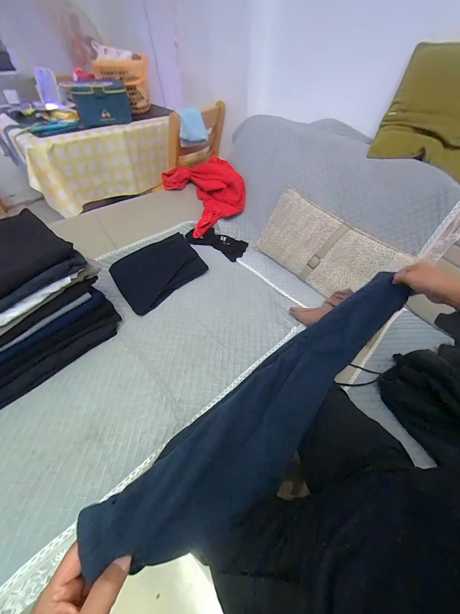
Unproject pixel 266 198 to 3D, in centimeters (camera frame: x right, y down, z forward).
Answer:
(19.2, -56.0, 124.2)

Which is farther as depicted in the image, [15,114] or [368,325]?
[15,114]

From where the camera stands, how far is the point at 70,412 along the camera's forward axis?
2.275ft

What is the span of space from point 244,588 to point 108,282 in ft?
3.258

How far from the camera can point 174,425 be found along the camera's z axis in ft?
2.149

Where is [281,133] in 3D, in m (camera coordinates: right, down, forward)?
(0.255, -0.854, 1.177)

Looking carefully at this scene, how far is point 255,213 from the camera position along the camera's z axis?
4.268ft

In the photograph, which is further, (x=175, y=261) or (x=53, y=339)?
(x=175, y=261)

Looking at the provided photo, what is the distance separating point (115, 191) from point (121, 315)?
102.2 centimetres

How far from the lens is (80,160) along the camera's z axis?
1276mm

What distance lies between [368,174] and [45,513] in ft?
4.914

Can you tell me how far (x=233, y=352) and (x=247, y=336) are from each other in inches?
3.44

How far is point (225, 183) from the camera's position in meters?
1.288

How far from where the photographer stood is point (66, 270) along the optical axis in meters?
0.624

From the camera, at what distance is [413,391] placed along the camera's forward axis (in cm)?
69.4

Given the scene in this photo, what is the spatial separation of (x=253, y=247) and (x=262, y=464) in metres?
0.979

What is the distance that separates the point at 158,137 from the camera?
152.1 cm

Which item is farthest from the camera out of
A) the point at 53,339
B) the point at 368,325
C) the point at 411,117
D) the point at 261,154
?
the point at 261,154

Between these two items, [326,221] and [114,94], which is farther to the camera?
[114,94]

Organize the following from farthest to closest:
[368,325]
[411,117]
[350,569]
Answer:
[411,117], [368,325], [350,569]

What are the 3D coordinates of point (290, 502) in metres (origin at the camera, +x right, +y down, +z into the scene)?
(0.114, 0.370, 0.453)

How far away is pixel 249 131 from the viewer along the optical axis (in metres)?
1.307

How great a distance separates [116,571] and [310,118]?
5.951 feet
